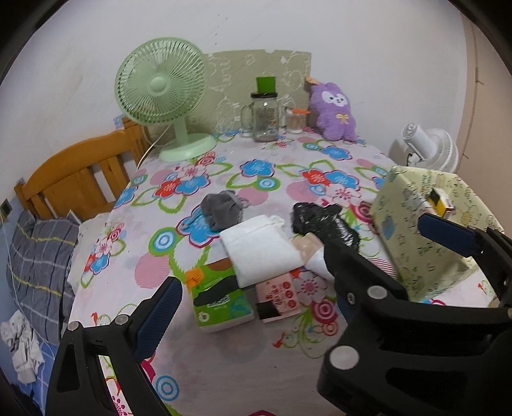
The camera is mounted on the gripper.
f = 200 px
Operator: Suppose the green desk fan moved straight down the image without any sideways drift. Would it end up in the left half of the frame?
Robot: yes
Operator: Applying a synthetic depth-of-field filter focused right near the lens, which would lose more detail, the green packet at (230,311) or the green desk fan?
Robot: the green desk fan
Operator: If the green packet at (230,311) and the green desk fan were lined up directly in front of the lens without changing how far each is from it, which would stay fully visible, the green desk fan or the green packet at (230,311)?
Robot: the green packet
